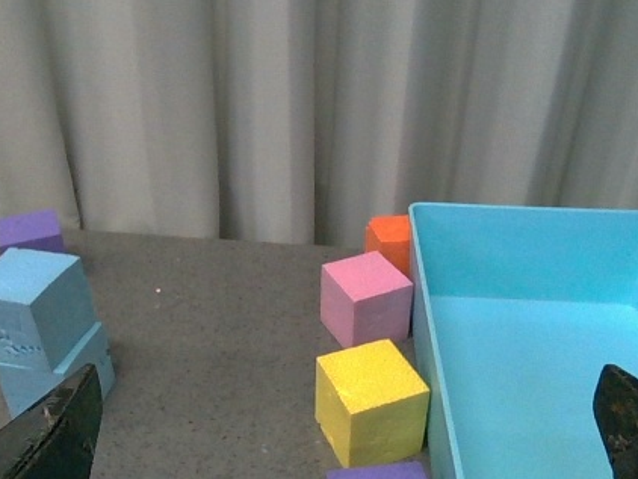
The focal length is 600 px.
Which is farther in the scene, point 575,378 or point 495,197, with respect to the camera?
point 495,197

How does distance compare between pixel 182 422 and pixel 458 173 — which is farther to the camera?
pixel 458 173

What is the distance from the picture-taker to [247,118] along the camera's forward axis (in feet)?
2.135

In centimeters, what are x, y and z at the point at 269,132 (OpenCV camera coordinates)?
(-5.3, -11.4, 64.1)

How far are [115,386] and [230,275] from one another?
18.4cm

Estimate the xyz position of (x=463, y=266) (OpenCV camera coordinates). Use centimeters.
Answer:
(14.0, 2.6, 59.3)

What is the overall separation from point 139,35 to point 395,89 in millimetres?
259

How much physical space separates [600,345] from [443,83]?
312 millimetres

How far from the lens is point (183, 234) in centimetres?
70.6

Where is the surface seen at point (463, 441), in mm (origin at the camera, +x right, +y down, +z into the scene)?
(106, 149, 447)

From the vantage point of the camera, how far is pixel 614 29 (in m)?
0.637

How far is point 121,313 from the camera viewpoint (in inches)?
22.58

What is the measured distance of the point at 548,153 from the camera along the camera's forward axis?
653 millimetres

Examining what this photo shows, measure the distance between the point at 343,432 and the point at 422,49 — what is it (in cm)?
38.1

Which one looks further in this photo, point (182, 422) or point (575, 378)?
point (575, 378)

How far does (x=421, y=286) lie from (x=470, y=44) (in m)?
0.320

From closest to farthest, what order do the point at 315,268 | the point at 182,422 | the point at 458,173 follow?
1. the point at 182,422
2. the point at 315,268
3. the point at 458,173

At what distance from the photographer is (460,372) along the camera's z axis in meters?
0.511

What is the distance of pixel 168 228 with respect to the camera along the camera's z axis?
702 millimetres

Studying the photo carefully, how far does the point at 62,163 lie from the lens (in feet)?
2.223

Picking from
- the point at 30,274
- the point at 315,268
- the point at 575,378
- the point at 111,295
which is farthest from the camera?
the point at 315,268

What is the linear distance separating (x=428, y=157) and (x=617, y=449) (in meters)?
0.621

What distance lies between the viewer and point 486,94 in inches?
25.90
